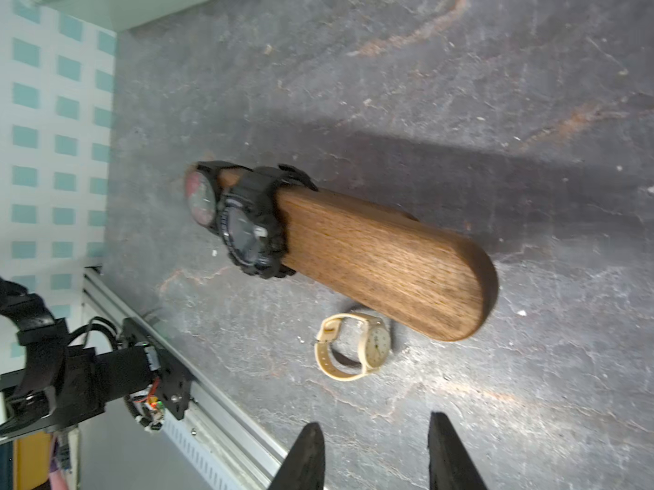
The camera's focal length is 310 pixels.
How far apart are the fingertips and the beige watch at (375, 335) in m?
The separation between the fingertips and the beige watch at (375, 335) measures 0.150 m.
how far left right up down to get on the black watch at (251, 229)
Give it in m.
To line the gripper up with the black watch at (251, 229), it should move 0.075 m to the left and 0.022 m up.
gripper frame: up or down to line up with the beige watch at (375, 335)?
In the gripper's own frame, the vertical direction toward the beige watch at (375, 335) is down.
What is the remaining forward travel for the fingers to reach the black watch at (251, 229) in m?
Along the gripper's pointing direction, the black watch at (251, 229) lies ahead of the fingertips by 0.122 m.
